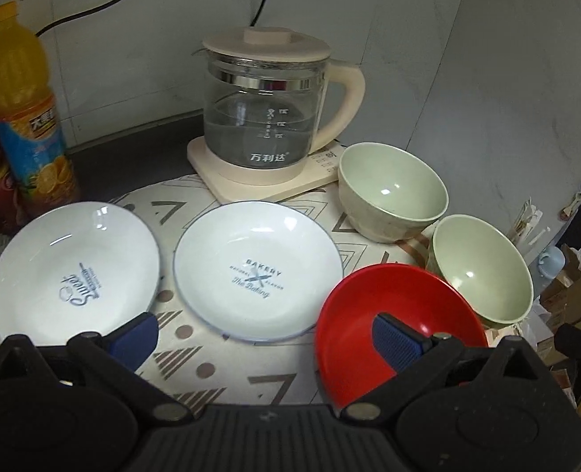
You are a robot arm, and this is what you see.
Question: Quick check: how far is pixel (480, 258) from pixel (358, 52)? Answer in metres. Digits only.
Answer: 0.470

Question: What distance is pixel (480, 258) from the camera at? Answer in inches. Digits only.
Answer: 14.7

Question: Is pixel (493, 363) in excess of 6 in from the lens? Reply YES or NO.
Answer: NO

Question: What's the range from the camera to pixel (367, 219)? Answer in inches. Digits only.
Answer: 14.4

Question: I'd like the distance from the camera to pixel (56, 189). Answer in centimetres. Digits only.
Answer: 31.4

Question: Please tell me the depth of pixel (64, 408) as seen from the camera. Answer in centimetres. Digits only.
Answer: 4.9

